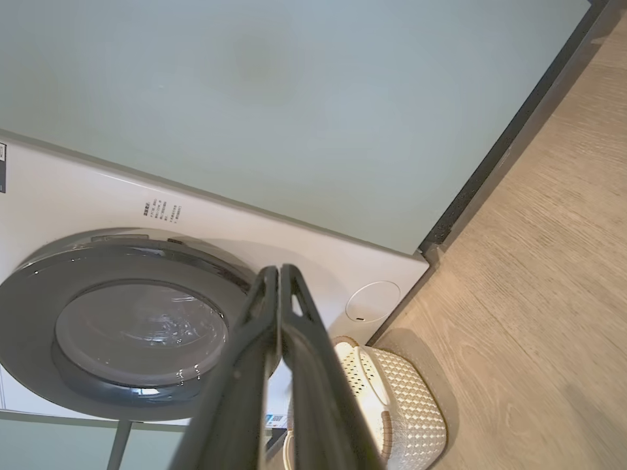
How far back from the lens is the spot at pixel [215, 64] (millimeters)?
Around 334 millimeters.
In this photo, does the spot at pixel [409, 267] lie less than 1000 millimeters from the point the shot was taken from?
Yep.
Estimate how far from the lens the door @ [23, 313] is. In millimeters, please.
Around 432 millimeters.
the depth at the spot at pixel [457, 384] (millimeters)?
Around 525 millimeters.
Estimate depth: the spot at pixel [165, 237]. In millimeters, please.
Around 436 millimeters.
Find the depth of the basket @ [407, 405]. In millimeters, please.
Around 488 millimeters.
